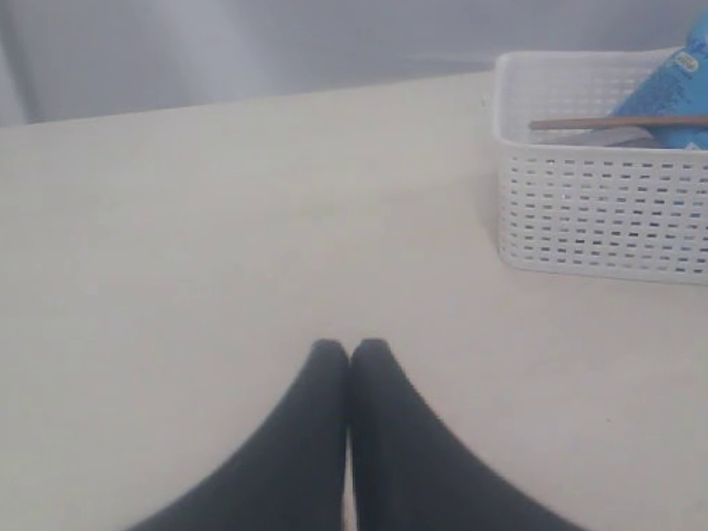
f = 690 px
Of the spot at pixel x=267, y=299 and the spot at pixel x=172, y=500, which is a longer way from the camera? the spot at pixel x=267, y=299
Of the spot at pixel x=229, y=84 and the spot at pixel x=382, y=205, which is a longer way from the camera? the spot at pixel x=229, y=84
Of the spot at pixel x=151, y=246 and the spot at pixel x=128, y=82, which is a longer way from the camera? the spot at pixel x=128, y=82
